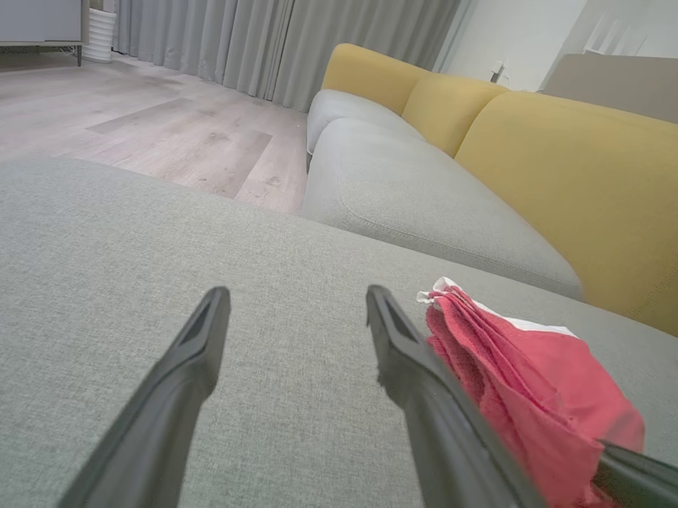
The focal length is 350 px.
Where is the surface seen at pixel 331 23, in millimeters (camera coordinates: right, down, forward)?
(-71, -2075, 3167)

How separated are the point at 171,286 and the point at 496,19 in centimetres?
292.1

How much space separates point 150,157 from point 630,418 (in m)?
1.54

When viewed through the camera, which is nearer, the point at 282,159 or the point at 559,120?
the point at 559,120

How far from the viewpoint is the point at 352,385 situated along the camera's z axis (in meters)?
0.23

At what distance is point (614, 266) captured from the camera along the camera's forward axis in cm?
76.3

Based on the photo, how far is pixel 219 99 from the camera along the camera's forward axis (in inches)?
108.16

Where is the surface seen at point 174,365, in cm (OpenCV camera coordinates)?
(-3.6, 2.4, 7.0)

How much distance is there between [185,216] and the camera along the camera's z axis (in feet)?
1.11

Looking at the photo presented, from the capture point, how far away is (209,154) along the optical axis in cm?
159.0

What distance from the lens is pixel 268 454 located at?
17.1cm

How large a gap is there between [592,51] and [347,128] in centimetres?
120.6

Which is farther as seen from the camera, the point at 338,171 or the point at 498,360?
the point at 338,171

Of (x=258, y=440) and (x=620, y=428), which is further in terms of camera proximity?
(x=620, y=428)

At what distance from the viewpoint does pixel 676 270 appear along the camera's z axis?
26.43 inches

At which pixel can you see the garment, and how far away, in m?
[530, 381], 0.201 m

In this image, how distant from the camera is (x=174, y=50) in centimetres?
315.1

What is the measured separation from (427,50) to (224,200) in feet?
11.68
